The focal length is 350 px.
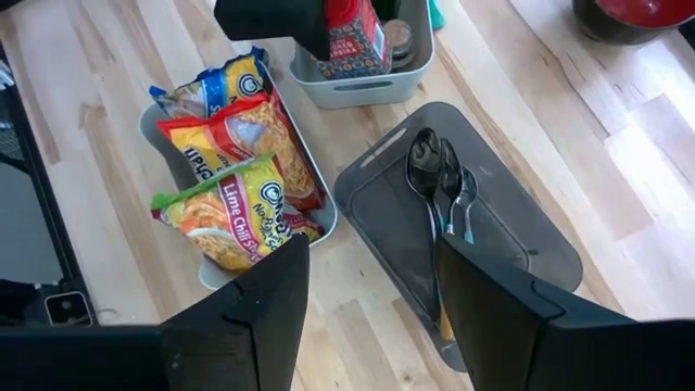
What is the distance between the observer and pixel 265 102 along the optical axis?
1.008 feet

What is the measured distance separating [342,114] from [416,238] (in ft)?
0.532

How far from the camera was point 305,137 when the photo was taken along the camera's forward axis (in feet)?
1.334

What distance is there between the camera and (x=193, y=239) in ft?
1.006

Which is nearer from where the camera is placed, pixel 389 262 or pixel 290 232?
pixel 290 232

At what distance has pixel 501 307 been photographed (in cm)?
7.0

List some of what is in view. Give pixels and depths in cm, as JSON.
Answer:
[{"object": "small grey bin", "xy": [364, 82], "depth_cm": 33.6}, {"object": "dark tray", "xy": [478, 234], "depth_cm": 37.0}]

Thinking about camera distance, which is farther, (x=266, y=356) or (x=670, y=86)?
(x=670, y=86)

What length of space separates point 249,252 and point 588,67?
1.346ft

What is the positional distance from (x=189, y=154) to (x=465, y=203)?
272mm

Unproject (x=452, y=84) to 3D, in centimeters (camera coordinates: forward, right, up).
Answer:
(40.0, 12.1, 12.5)

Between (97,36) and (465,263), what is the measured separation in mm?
556

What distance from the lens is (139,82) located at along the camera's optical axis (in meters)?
0.438

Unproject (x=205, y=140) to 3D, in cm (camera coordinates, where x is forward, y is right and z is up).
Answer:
(31.2, -12.3, 4.8)

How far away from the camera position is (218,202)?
29.1 centimetres

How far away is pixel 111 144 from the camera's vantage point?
428mm

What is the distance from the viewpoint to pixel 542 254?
1.188 feet

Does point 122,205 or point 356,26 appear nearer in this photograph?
point 356,26
